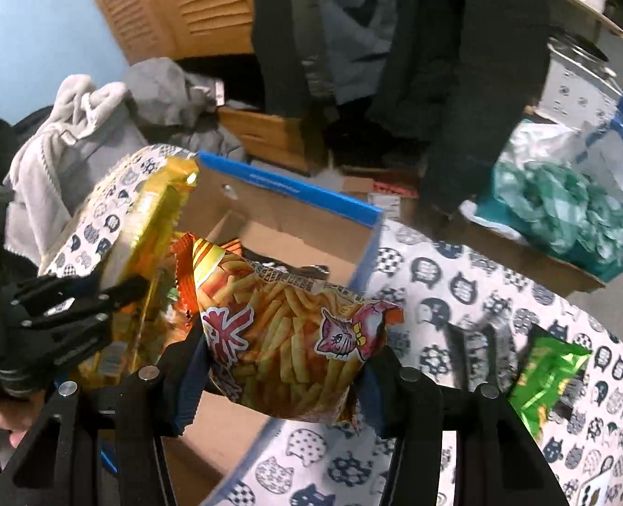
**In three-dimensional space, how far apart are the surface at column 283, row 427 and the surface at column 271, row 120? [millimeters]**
738 millimetres

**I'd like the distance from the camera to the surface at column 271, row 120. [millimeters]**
735 millimetres

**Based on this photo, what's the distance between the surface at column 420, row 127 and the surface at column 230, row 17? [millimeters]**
496 millimetres

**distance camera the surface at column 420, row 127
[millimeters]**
473 millimetres

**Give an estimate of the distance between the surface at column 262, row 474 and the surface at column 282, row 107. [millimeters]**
616 millimetres

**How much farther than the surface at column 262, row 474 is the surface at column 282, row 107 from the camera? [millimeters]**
324 millimetres

